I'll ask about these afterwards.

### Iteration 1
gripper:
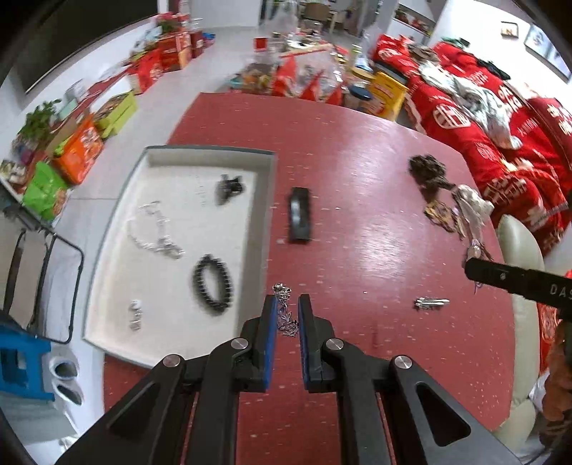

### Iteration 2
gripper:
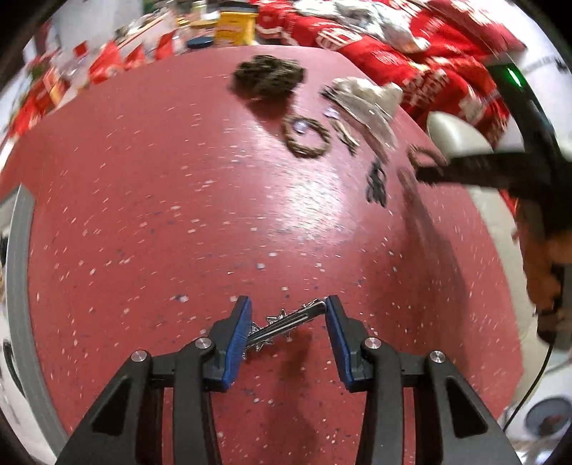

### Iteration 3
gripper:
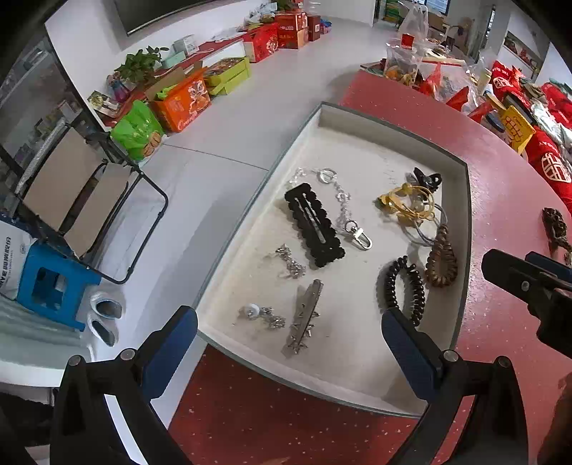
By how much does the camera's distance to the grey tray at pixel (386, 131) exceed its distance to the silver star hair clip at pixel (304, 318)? 5.6 centimetres.
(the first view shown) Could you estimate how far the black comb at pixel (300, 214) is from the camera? 29.0 centimetres.
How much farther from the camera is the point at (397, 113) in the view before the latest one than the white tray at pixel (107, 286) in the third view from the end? 7.8 centimetres.
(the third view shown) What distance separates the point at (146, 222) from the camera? 88.1 centimetres.
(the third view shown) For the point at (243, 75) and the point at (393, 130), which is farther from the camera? The point at (243, 75).
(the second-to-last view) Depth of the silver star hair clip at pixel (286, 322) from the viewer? 12.9 centimetres.
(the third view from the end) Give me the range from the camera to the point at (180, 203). 27.2 centimetres.
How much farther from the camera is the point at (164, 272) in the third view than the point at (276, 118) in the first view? 40.0 centimetres.
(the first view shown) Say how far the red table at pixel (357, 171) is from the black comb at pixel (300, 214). 14.8 centimetres.
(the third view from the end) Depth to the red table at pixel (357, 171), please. 35.2 centimetres.
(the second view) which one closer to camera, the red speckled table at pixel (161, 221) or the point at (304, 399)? The point at (304, 399).
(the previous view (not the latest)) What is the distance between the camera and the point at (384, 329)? 15.6 centimetres.
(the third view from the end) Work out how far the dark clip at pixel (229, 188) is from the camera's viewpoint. 27.7 centimetres.
